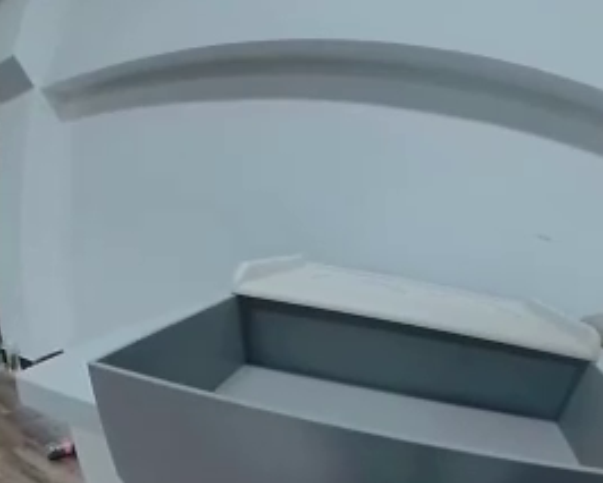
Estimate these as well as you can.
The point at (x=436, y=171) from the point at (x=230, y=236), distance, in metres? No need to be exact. 0.79 metres
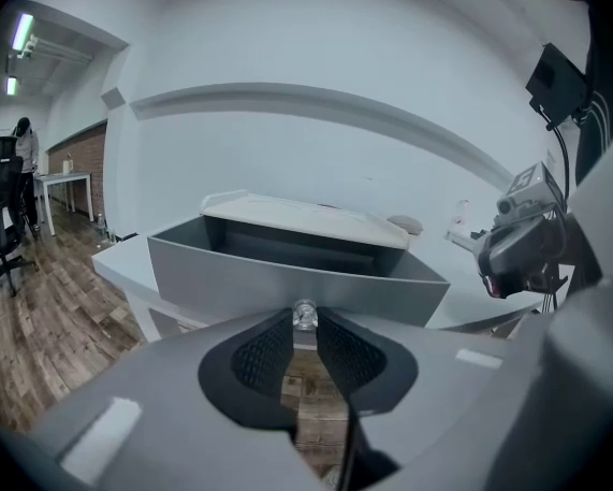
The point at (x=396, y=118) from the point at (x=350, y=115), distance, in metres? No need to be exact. 0.33 metres
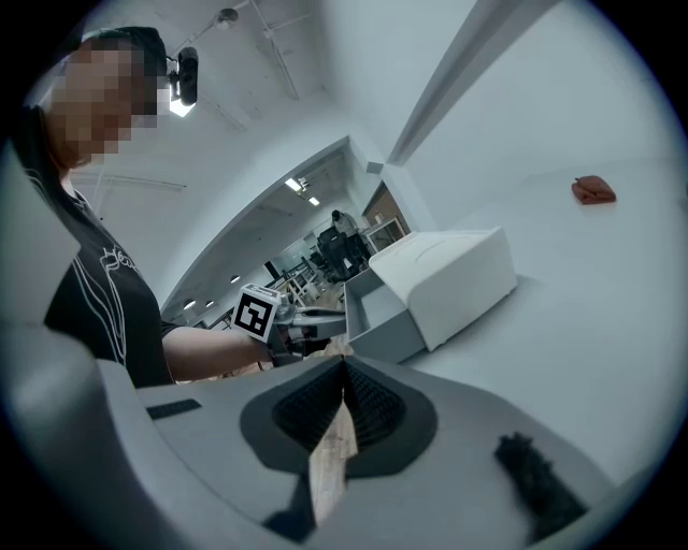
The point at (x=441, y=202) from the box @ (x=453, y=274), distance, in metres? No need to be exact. 1.83 metres
